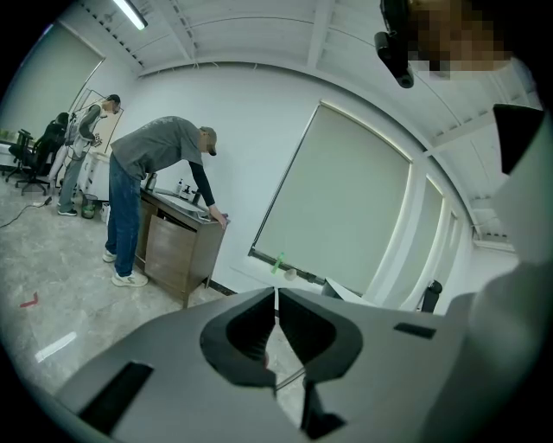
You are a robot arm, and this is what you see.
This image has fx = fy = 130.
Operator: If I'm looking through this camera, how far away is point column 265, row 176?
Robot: Maybe 1197 millimeters.
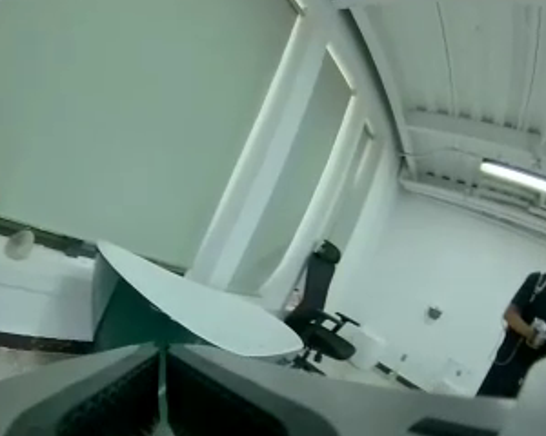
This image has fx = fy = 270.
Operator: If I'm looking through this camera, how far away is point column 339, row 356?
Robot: Maybe 2165 millimeters.
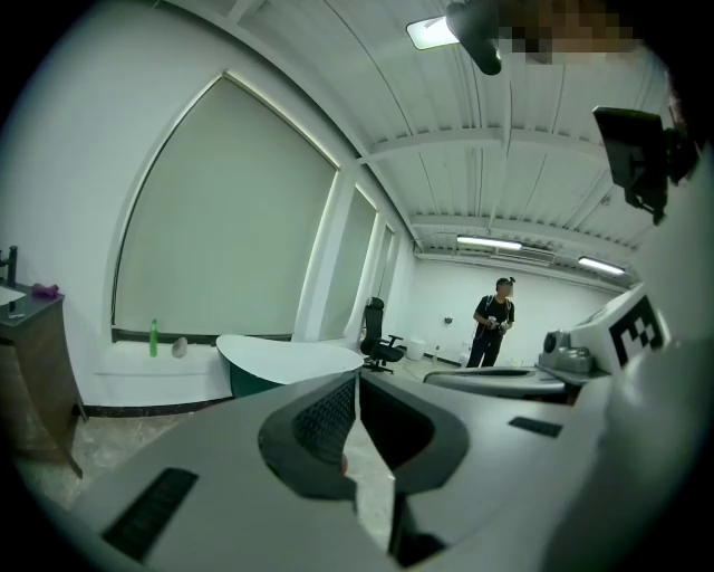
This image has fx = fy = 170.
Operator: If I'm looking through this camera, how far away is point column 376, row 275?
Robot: Maybe 3095 millimeters.
